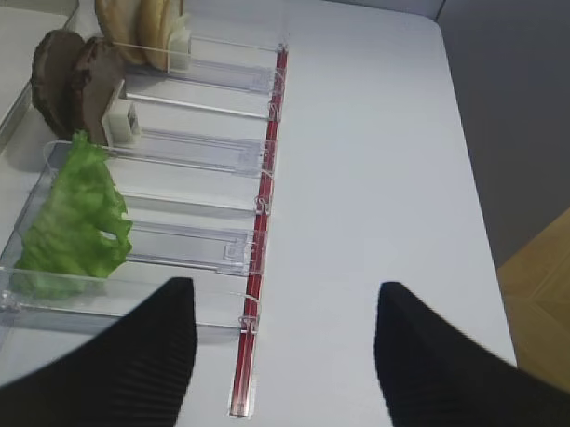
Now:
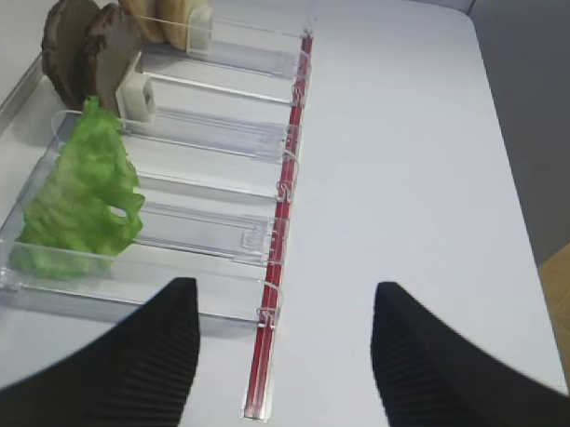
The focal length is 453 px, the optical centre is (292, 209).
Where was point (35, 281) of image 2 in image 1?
[35, 300]
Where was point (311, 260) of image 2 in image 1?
[288, 269]
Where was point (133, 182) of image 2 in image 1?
[121, 209]
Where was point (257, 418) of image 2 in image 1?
[242, 415]
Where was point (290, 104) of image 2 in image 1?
[266, 119]
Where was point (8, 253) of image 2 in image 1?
[9, 277]
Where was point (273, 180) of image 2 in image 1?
[252, 194]
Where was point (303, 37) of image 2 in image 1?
[278, 52]
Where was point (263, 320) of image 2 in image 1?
[245, 327]
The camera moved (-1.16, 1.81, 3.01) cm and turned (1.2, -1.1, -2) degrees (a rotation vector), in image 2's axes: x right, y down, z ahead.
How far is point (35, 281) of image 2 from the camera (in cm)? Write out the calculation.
In image 1: (35, 300)
Lens distortion: small
Without the rotation = (35, 300) rotated by (-1.2, 1.1, 2) degrees = (42, 300)
Shift in y = 300 − 281 = 19 px
Pixels from centre = 300 − 209 = 91 px
Depth = (focal length × move down − pixels from centre × move ahead) ÷ shift = (453 × 1.81 − 91 × 3.01) ÷ 19 = (819.93 − 273.91) ÷ 19 = 546.02 ÷ 19 = 28.7 cm
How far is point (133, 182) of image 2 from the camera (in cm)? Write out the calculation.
In image 1: (121, 209)
Lens distortion: small
Without the rotation = (121, 209) rotated by (-1.2, 1.1, 2) degrees = (131, 213)
Shift in y = 213 − 182 = 31 px
Pixels from centre = 213 − 209 = 4 px
Depth = (focal length × move down − pixels from centre × move ahead) ÷ shift = (453 × 1.81 − 4 × 3.01) ÷ 31 = (819.93 − 12.04) ÷ 31 = 807.89 ÷ 31 = 26.1 cm
